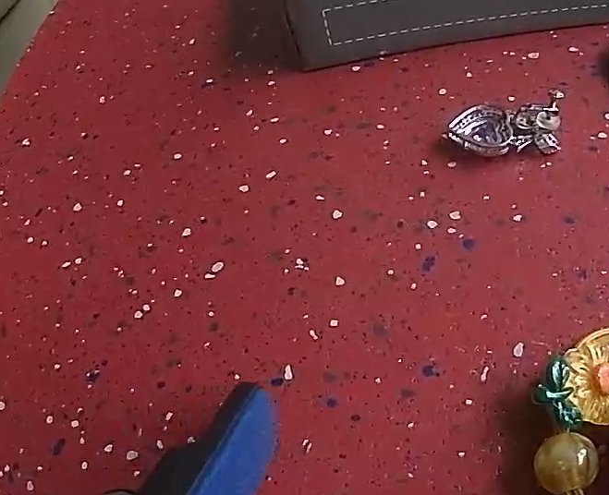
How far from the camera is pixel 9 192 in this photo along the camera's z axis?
8.63 inches

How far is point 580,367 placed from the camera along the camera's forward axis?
10.7 centimetres

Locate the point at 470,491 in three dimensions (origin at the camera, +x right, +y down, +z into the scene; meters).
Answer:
(0.034, 0.053, 0.111)

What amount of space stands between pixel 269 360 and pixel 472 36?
0.133 meters

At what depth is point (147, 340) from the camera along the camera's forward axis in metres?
0.158

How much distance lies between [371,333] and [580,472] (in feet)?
0.199

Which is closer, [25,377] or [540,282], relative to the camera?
[540,282]

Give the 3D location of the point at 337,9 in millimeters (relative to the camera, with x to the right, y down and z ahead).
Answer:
(8, -79, 179)

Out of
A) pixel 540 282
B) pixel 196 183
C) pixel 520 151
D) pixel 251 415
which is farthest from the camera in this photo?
pixel 196 183

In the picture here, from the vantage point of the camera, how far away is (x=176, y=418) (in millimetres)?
142

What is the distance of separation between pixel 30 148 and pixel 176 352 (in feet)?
0.456

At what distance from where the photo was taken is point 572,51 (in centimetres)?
17.7

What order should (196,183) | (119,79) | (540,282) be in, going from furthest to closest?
1. (119,79)
2. (196,183)
3. (540,282)

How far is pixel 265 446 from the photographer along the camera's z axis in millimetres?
114

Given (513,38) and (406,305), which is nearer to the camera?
(406,305)

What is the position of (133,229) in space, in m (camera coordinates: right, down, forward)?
(-0.057, -0.006, 0.183)

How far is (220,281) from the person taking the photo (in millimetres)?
161

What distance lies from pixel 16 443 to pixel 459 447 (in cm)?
13.0

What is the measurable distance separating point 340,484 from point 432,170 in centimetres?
9.2

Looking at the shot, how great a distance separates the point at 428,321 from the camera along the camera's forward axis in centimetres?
13.7

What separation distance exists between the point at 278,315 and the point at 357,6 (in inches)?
4.10

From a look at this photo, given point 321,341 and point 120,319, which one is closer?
point 321,341

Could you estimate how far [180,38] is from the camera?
24.5 centimetres
